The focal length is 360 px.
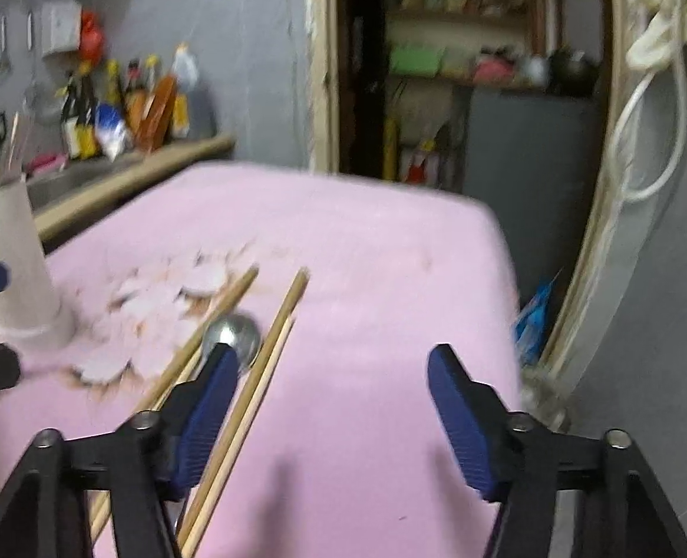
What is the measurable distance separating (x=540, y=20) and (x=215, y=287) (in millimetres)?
1985

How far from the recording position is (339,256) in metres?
0.331

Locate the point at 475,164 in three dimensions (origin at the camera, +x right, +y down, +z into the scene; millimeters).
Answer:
(424, -358, 1059)

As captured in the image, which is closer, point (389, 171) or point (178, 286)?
point (178, 286)

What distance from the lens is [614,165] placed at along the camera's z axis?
23.32 inches

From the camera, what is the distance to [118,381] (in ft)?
0.646

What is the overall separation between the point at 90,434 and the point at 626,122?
85.3cm

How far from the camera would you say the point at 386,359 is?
21.9 cm

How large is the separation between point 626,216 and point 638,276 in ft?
0.505

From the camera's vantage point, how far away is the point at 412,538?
0.126m

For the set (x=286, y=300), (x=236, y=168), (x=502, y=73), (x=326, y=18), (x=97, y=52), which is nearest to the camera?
(x=286, y=300)

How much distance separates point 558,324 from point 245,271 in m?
0.969

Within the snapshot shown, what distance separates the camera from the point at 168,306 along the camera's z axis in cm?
26.4

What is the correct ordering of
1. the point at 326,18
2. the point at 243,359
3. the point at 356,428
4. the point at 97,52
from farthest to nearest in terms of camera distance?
1. the point at 97,52
2. the point at 326,18
3. the point at 243,359
4. the point at 356,428

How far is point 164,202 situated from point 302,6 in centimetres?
55.7

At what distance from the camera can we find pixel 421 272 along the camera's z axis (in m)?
0.303

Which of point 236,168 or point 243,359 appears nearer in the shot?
point 243,359

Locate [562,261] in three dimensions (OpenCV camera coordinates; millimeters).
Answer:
(791, -49, 1135)

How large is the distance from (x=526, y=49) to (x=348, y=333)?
6.661ft

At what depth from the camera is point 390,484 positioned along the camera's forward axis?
0.494ft

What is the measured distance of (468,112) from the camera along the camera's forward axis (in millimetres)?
1000

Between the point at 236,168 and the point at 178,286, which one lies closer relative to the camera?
the point at 178,286

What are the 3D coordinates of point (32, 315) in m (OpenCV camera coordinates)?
(-0.229, 0.032, 0.194)
